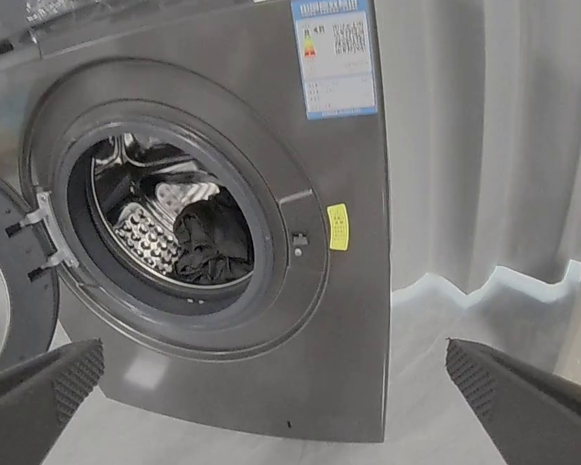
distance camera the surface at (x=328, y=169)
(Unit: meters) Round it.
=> 0.36 m
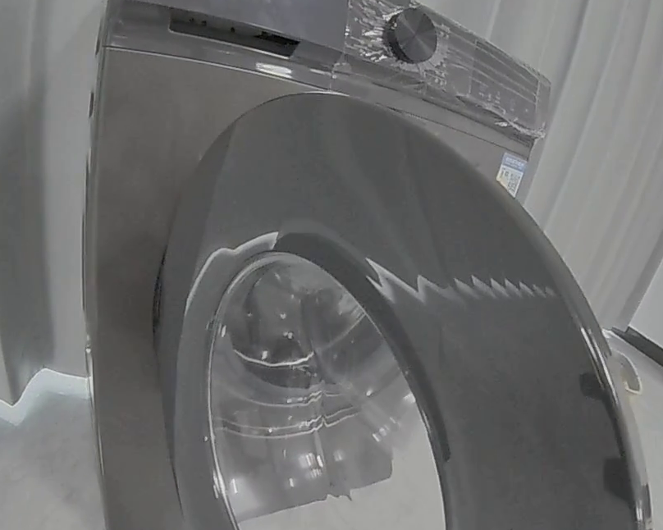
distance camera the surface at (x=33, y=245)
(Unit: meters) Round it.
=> 0.72 m
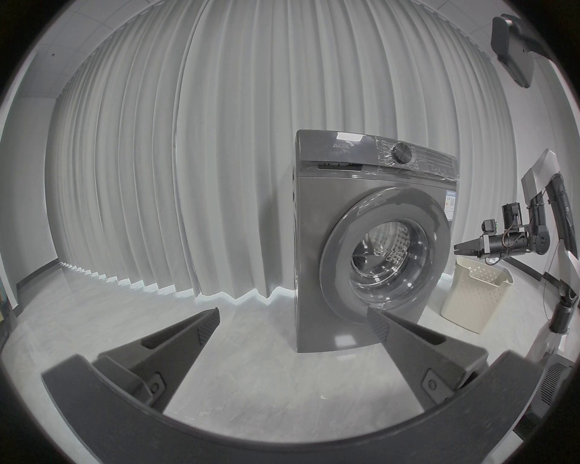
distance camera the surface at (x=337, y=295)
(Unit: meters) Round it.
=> 0.45 m
